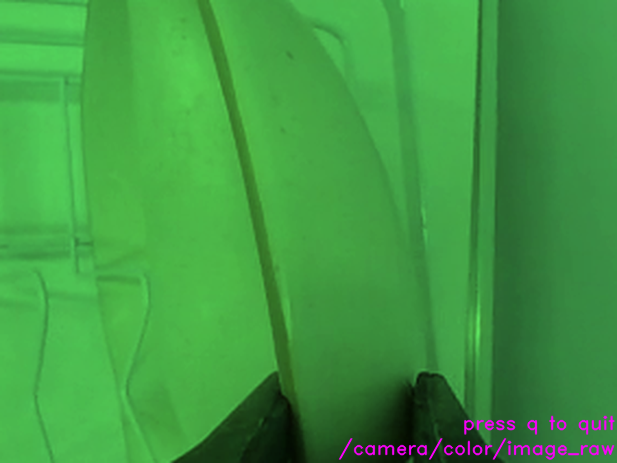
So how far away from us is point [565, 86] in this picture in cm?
In this image, the depth of point [565, 86] is roughly 43.0 cm.
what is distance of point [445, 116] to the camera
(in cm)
As far as I can tell, point [445, 116] is 42.3 cm from the camera.
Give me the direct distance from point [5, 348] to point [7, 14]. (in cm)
The 3D distance between point [5, 348] and point [7, 14] comes to 12.8 cm.
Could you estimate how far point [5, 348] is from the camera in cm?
The camera is separated from point [5, 348] by 33.3 cm.
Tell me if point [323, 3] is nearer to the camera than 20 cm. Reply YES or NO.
NO
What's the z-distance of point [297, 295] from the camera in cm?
Point [297, 295] lies at roughly 12.8 cm from the camera.
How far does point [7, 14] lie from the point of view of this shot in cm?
The distance from the camera to point [7, 14] comes out to 34.6 cm.
